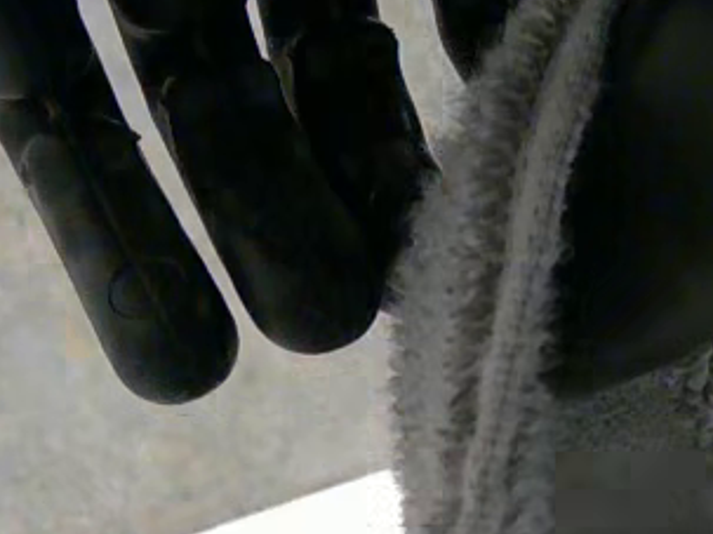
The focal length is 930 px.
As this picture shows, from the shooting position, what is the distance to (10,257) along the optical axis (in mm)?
633

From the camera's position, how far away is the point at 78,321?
64.6 centimetres

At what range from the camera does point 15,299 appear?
635mm

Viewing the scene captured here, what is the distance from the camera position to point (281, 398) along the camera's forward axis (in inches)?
26.80

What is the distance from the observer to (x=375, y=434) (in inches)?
27.53

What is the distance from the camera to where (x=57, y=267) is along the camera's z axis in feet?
2.104

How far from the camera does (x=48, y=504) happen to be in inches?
25.40

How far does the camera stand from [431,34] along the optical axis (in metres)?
0.695

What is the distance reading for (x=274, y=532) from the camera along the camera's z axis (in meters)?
0.638
